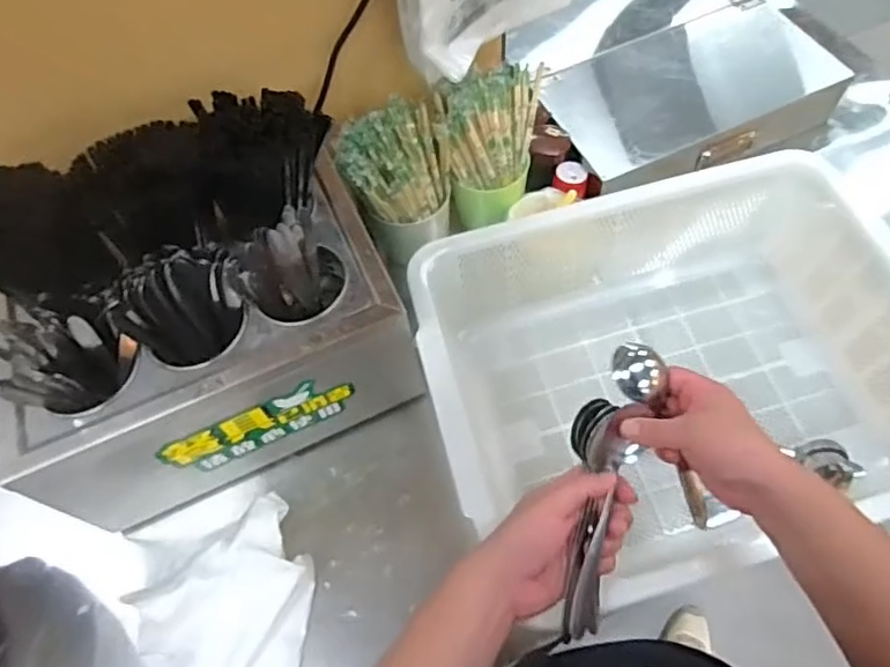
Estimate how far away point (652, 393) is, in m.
0.587
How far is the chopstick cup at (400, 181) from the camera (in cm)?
89.7
